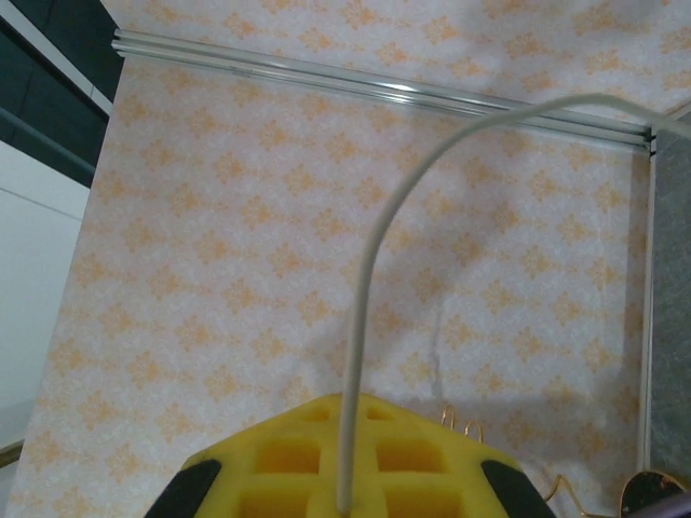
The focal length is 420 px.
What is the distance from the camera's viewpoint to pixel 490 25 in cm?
58.0

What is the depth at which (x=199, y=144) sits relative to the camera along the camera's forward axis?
0.72 metres

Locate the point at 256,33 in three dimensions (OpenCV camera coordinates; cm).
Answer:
(-15.0, -35.5, 67.1)

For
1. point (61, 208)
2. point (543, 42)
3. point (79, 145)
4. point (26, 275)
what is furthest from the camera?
point (79, 145)

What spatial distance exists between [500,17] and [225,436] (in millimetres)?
731

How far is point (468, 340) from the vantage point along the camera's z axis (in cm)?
70.6

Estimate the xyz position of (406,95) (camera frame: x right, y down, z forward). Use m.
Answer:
(0.099, -0.281, 0.738)

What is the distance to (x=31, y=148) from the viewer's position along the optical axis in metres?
2.14

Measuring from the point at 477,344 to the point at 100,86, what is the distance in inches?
101.21

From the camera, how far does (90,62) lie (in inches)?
97.50

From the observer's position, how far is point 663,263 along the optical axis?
25.26 inches

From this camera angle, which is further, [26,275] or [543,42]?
[26,275]

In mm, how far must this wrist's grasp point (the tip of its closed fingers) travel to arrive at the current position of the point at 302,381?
614

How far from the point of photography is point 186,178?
0.71m

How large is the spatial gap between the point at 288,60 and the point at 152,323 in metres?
0.49

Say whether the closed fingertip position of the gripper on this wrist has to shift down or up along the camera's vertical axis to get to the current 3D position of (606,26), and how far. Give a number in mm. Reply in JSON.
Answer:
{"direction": "up", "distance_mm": 337}

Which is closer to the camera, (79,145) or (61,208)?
(61,208)

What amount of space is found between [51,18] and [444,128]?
110.75 inches

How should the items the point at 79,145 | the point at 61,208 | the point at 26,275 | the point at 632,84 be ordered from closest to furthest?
the point at 632,84, the point at 26,275, the point at 61,208, the point at 79,145

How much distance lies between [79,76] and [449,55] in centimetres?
222.3

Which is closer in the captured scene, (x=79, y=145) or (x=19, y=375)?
(x=19, y=375)

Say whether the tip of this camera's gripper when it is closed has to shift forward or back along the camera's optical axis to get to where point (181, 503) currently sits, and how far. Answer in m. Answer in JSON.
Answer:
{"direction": "back", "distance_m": 0.040}

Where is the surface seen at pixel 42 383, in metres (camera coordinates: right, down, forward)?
(-0.480, 0.200, 0.653)

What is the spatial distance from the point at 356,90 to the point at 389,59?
0.08m

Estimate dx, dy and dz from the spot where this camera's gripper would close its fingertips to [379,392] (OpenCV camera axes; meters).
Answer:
(0.048, 0.187, 0.591)

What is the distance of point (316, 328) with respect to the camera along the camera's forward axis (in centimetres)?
69.3

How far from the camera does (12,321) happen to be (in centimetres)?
203.4
